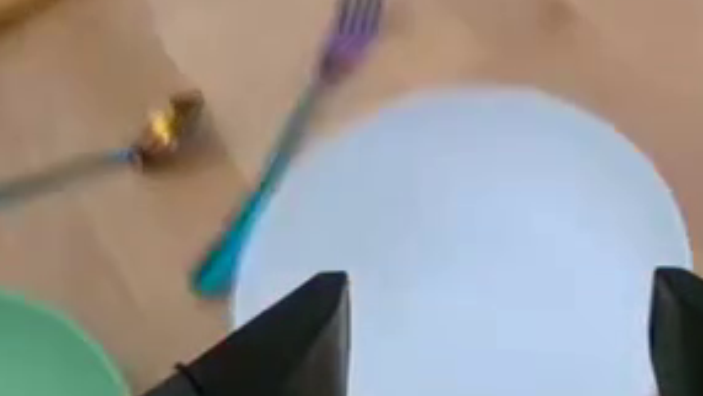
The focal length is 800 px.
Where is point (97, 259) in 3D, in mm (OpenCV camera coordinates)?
(-120, 29, 392)

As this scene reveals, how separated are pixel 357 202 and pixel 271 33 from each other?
0.562 ft

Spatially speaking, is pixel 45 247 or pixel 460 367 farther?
pixel 45 247

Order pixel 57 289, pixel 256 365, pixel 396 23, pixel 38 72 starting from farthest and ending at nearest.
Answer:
1. pixel 38 72
2. pixel 396 23
3. pixel 57 289
4. pixel 256 365

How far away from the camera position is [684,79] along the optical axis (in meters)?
0.360

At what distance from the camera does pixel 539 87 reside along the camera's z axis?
0.381 metres

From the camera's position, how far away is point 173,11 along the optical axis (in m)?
0.484

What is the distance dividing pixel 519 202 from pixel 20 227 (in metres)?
0.255

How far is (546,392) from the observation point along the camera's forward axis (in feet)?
0.913

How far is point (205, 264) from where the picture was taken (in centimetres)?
37.1

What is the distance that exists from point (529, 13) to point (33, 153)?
0.276 meters

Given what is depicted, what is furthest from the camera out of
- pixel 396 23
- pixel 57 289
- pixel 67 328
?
pixel 396 23

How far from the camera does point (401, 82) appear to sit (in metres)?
0.404

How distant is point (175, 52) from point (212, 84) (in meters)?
0.040

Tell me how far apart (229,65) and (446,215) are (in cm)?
18.0

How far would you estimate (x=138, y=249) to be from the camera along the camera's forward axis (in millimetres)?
388

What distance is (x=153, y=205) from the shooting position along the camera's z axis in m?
0.401

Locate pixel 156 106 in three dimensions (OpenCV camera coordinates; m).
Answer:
(-0.105, -0.050, 0.440)

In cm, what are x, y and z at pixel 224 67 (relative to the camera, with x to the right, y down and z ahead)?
(-6.8, -7.2, 44.3)

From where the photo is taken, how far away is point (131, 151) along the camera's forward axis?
422 mm

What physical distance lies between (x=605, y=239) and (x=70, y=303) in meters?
0.244

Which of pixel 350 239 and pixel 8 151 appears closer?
pixel 350 239

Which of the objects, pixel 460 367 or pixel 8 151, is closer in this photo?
pixel 460 367
